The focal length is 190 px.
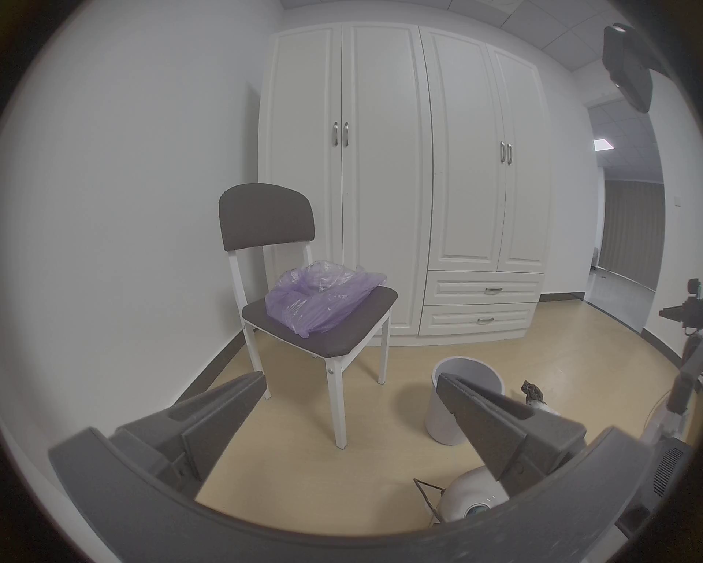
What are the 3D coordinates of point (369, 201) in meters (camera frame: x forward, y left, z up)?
(0.783, -0.079, 0.352)

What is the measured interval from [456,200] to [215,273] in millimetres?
1182

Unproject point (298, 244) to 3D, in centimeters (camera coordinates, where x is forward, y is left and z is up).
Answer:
(85.9, 24.4, 17.7)

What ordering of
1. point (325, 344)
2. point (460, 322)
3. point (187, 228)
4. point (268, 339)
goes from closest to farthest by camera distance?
point (325, 344), point (187, 228), point (460, 322), point (268, 339)

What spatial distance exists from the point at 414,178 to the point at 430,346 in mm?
880

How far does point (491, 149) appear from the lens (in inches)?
25.78

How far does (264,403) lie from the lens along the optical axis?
657 millimetres

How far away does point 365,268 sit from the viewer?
2.900 feet

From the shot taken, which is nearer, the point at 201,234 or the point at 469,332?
the point at 201,234

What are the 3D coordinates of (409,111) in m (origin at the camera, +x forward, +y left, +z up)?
(0.638, -0.256, 0.748)

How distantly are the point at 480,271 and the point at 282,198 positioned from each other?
37.88 inches

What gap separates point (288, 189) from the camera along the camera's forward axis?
0.641 meters

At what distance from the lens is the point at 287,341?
409mm

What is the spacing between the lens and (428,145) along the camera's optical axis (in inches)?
26.97

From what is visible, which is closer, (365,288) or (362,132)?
(365,288)

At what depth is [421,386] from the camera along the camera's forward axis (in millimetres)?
743

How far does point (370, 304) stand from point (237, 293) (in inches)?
15.60

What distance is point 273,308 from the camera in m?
0.400

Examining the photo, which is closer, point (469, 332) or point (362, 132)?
point (362, 132)

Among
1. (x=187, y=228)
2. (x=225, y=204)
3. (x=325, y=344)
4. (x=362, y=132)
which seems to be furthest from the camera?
(x=362, y=132)

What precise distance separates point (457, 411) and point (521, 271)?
117.6 centimetres

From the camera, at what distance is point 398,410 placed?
63.5 centimetres

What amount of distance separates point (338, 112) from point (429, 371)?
4.137ft
